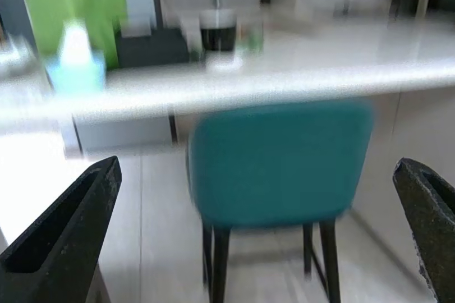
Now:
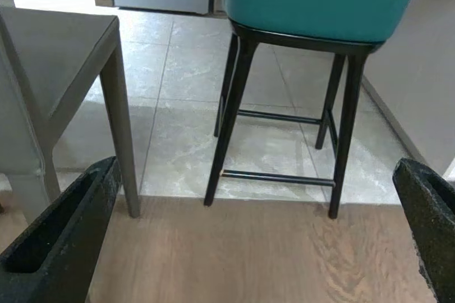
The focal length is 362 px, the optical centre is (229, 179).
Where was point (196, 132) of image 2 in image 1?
[185, 285]
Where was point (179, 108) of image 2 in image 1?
[163, 259]
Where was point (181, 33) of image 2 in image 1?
[151, 169]
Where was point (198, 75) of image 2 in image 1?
[176, 215]
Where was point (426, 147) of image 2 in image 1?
[410, 260]
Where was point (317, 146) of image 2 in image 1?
[306, 271]
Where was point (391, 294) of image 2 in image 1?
out of view
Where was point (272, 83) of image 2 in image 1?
hidden
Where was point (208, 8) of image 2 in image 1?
[172, 136]
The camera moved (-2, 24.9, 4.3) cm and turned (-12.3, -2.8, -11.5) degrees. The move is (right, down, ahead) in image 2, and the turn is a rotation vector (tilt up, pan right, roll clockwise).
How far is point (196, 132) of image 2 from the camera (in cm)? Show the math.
In image 1: (185, 285)
Lens distortion: small
With the camera's turn undone = (185, 285) rotated by (12.3, 2.8, 11.5) degrees = (192, 196)
Disparity in y = 196 − 132 = 64 px
Pixels from centre = 196 − 179 = 17 px
Depth = (focal length × move down − pixels from centre × move ahead) ÷ disparity = (362 × 24.9 − 17 × 4.3) ÷ 64 = (9013.8 − 73.1) ÷ 64 = 8940.7 ÷ 64 = 139.7 cm
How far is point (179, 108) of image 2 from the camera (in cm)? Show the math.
In image 1: (163, 259)
Lens distortion: small
With the camera's turn undone = (163, 259) rotated by (12.3, 2.8, 11.5) degrees = (176, 168)
Disparity in y = 168 − 108 = 60 px
Pixels from centre = 168 − 179 = -11 px
Depth = (focal length × move down − pixels from centre × move ahead) ÷ disparity = (362 × 24.9 − (-11) × 4.3) ÷ 60 = (9013.8 − (-47.3)) ÷ 60 = 9061.1 ÷ 60 = 151.0 cm
